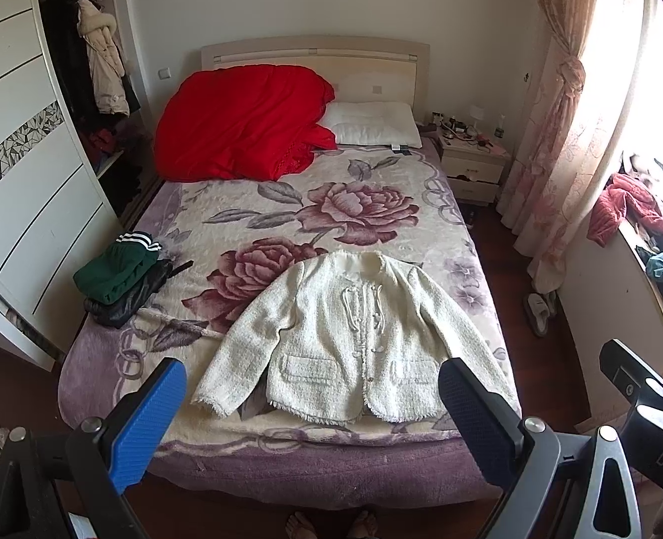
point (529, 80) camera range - 123.3 centimeters.
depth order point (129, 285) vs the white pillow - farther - The white pillow.
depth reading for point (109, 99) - 109.5 centimeters.
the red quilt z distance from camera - 108.8 centimeters.
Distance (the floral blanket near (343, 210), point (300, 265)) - 31.6 centimeters.
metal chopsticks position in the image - No metal chopsticks visible.
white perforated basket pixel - Not in this picture.
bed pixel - (319, 467)
